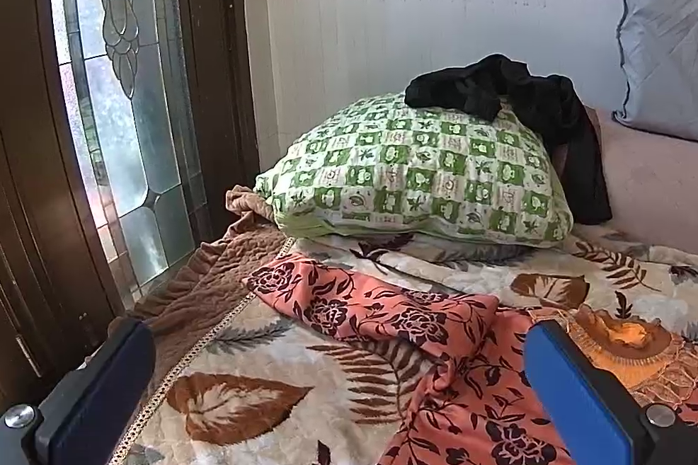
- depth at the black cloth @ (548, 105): 0.733 m
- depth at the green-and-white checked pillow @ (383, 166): 0.688 m
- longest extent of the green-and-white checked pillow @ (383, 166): 0.482 m
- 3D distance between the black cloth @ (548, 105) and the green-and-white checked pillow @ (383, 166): 0.349 m
